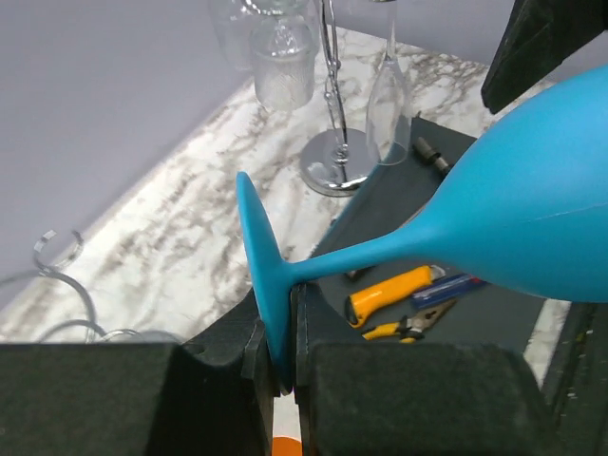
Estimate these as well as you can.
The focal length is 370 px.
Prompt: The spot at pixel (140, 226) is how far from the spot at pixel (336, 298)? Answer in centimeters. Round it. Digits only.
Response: 38

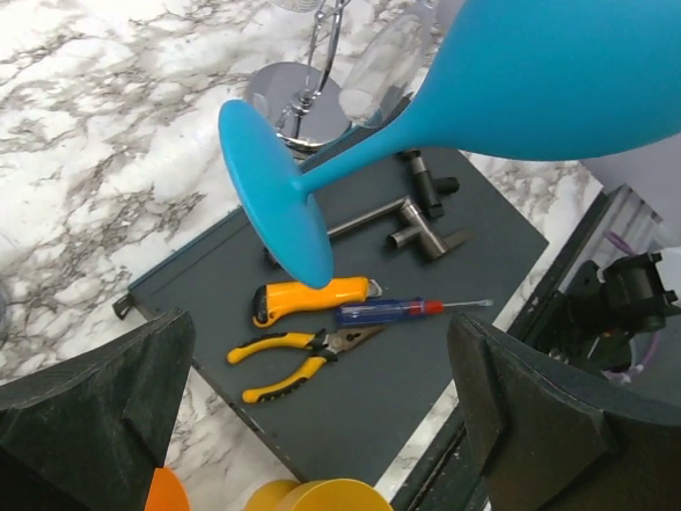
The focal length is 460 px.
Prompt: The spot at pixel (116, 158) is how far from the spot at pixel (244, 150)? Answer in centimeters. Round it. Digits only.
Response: 42

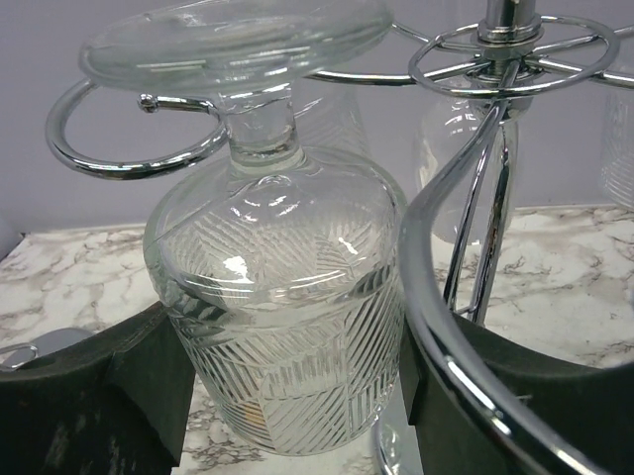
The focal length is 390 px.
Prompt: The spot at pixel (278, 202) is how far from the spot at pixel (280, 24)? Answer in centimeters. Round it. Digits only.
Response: 4

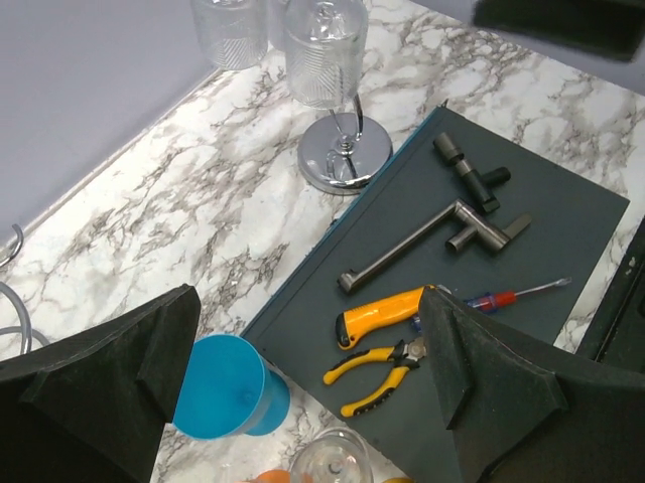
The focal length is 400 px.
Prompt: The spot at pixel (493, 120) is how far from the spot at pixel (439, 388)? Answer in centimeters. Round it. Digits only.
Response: 61

